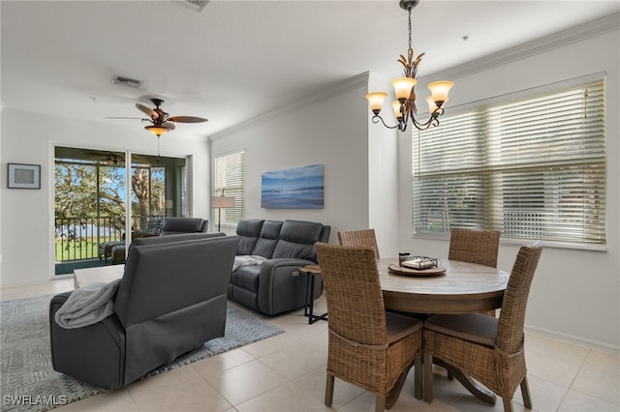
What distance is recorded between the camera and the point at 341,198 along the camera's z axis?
4.16 m

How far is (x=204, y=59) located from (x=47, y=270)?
14.6 ft

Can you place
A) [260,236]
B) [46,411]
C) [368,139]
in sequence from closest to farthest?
1. [46,411]
2. [368,139]
3. [260,236]

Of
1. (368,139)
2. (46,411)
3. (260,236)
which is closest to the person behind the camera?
(46,411)

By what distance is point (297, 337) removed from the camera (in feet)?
10.1

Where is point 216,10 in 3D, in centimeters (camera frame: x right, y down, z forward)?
(-72, -151, 256)

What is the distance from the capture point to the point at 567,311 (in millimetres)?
2920

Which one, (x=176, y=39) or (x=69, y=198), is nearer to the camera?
(x=176, y=39)

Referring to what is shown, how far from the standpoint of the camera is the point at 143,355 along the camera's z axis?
2195mm

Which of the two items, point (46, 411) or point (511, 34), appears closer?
point (46, 411)

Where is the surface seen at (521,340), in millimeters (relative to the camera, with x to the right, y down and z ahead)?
(1200, 766, 1885)

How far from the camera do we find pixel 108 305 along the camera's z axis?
2.09m

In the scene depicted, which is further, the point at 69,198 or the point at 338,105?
the point at 69,198

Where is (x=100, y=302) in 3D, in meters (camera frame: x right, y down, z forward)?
(-1.31, 0.60, 2.07)

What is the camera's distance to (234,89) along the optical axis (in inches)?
169

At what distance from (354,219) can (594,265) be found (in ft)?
7.33

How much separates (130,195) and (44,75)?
9.18 feet

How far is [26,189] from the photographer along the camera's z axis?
514 cm

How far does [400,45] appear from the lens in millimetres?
3121

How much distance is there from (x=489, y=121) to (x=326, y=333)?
2.70 meters

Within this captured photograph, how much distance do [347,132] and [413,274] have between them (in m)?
2.35

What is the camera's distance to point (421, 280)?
203cm

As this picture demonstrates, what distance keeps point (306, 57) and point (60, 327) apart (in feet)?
10.1
